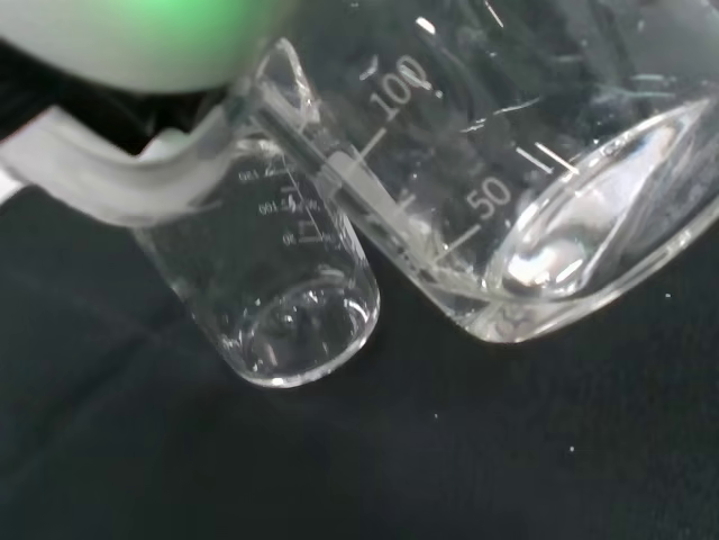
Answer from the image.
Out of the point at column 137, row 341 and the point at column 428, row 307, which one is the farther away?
The point at column 137, row 341
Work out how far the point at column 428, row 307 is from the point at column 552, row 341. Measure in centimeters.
5 centimetres
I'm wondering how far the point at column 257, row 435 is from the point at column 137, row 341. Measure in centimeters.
9 centimetres
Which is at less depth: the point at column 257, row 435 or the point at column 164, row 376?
The point at column 257, row 435
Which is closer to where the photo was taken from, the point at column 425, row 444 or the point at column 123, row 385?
The point at column 425, row 444
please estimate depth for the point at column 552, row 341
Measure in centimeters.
22 centimetres
